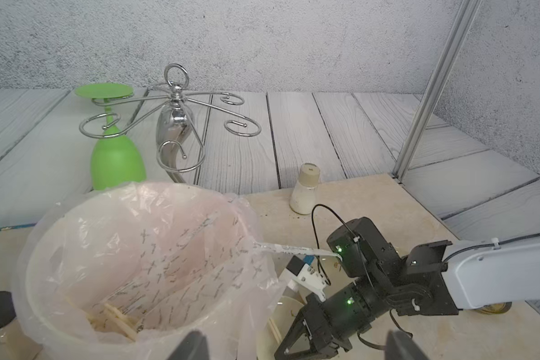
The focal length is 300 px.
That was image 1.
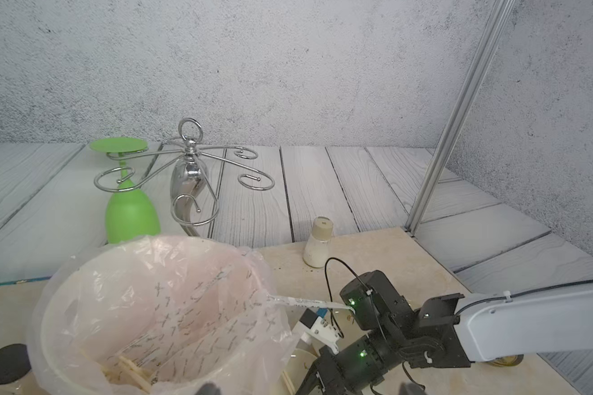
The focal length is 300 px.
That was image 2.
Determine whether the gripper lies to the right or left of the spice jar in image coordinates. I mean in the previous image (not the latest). Right
